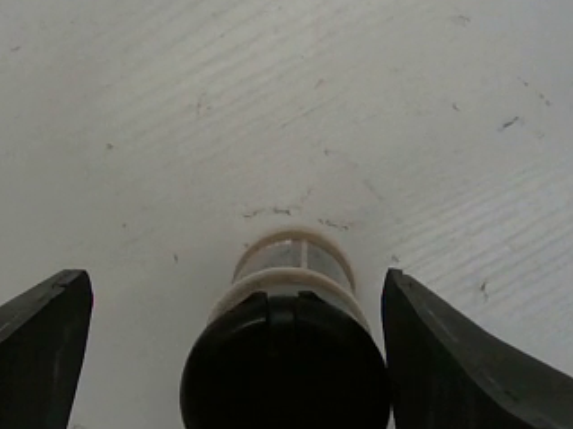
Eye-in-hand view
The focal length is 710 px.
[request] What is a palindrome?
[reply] A palindrome is a word or phrase that reads the same forwards and backwards.
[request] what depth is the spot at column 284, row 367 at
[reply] 12.9 cm
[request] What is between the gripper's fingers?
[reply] A rounded object with a black top
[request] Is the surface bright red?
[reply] No, the surface is a pale, whitish colour.
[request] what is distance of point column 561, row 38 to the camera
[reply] 22.7 cm
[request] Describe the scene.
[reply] A pale, scuffed surface with faint streaks and small dark marks fills most of the view. At the bottom, two dark gripper fingers sit on either side of an object with a rounded, glossy black top and a cream-coloured, ringed part behind it.
